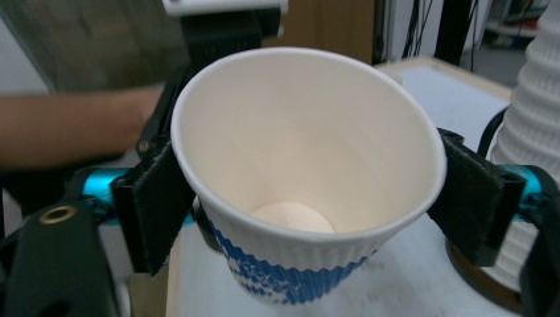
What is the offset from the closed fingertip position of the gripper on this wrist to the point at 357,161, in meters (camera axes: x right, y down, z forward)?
(0.022, -0.005, 0.003)

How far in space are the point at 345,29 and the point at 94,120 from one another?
6.042 feet

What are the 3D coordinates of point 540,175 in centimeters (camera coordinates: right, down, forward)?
(7.2, 0.5, 7.9)

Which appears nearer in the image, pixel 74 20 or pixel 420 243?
pixel 420 243

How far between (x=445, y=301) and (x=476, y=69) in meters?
2.426

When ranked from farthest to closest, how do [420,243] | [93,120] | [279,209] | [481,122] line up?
1. [481,122]
2. [93,120]
3. [420,243]
4. [279,209]

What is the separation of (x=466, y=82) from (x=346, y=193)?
0.523 m

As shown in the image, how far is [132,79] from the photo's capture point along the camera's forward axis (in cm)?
247.7

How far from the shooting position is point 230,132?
10.6 centimetres

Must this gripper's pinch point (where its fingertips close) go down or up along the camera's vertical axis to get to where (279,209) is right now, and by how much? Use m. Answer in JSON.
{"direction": "down", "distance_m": 0.019}

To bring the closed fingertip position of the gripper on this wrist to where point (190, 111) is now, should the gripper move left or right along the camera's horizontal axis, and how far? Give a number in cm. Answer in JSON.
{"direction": "left", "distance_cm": 3.5}

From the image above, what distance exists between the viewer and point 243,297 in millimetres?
251

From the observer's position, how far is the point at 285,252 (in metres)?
0.067

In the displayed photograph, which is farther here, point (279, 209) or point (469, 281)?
point (469, 281)

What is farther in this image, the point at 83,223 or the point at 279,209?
the point at 279,209

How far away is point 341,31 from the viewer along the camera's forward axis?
184.4 cm

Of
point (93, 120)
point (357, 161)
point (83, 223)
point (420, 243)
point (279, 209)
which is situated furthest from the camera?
point (93, 120)

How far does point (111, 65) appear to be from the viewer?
7.554 feet

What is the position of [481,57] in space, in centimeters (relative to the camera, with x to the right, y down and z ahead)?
(159.9, -79.8, 225.8)

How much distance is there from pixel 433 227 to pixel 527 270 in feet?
0.772

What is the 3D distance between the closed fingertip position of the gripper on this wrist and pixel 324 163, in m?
0.021

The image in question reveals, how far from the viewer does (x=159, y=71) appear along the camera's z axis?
255.4cm

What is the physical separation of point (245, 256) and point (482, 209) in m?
0.064

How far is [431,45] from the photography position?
1.355 m

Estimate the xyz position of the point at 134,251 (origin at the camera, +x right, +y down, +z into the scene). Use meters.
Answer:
(-0.037, 0.024, 0.073)

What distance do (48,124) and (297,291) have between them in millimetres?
334

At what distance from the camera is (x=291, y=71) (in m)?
0.107
